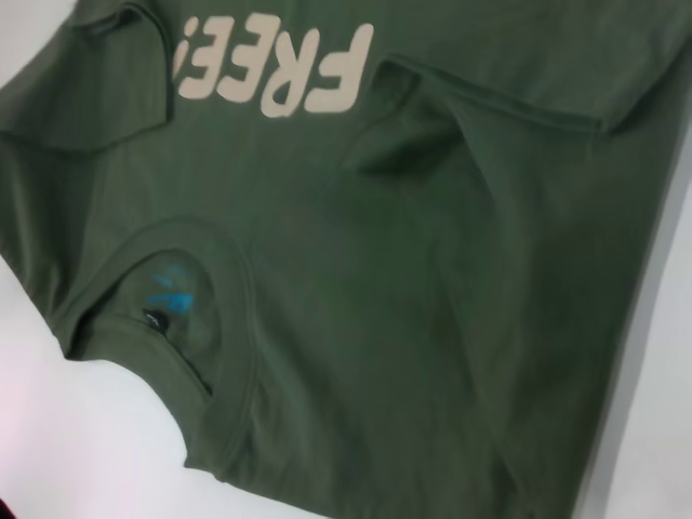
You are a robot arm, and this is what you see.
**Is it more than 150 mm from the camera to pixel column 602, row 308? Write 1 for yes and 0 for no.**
1

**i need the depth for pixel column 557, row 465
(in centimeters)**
22.1 cm

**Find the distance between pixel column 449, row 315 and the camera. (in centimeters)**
26.1 cm

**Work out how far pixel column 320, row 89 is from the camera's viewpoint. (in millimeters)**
339 mm

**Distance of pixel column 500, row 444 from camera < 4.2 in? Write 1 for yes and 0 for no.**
0

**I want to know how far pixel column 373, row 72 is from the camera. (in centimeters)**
30.0 cm

